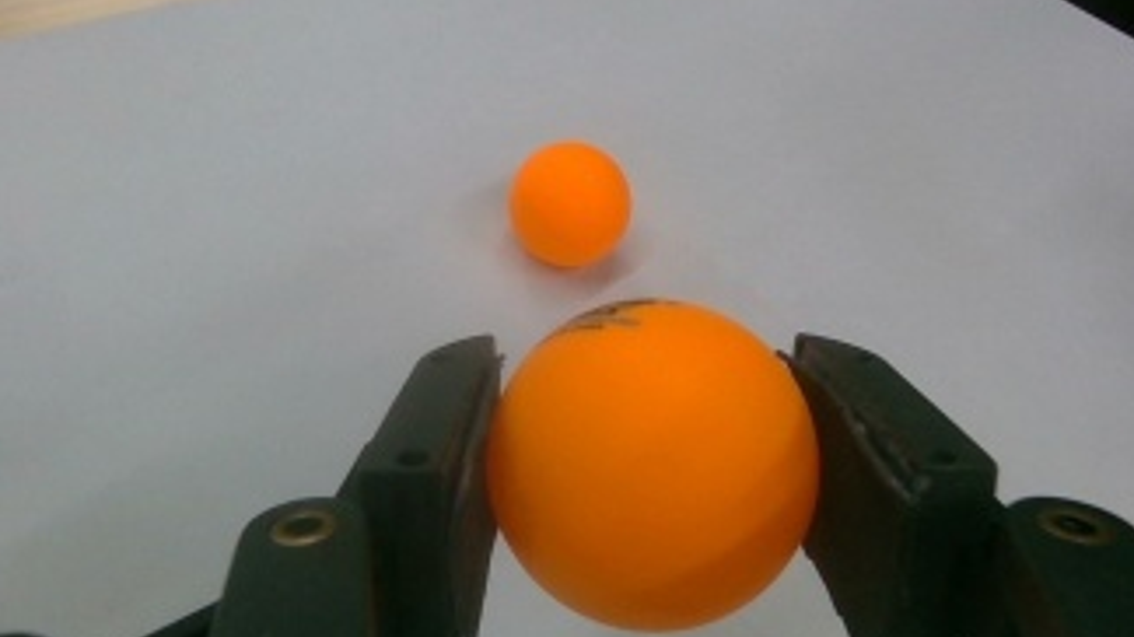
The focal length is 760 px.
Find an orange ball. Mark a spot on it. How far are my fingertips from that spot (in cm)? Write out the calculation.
Where the fingertips would meet: pixel (635, 400), depth ≈ 11.4 cm
Orange ball: pixel (649, 435), depth ≈ 6.9 cm
Ahead = object depth − fingertip depth = 6.9 − 11.4 = -4.5 cm
Right of the fingertips ≈ -0.3 cm
Down from the fingertips ≈ 0.0 cm
Distance = √(ahead² + right² + down²) = √((-4.5)² + (-0.3)² + 0.0²) = 4.5 cm
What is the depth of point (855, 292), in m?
0.28
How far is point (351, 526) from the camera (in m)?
0.07
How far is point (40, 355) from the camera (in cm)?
20.8
